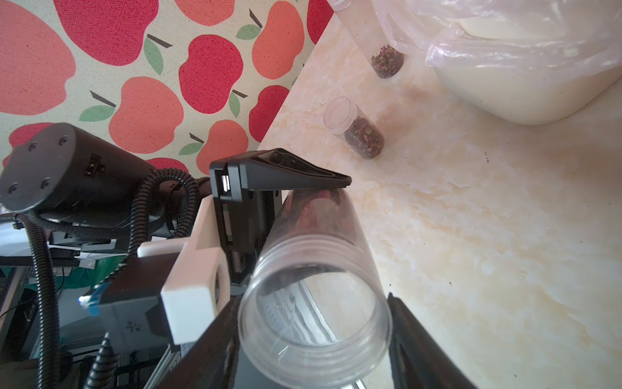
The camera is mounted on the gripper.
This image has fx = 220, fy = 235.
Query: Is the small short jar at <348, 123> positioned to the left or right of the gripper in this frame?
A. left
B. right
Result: B.
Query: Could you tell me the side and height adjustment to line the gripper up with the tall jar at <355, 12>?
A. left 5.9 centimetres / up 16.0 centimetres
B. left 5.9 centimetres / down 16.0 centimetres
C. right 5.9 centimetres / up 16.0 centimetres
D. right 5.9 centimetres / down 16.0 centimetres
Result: C.
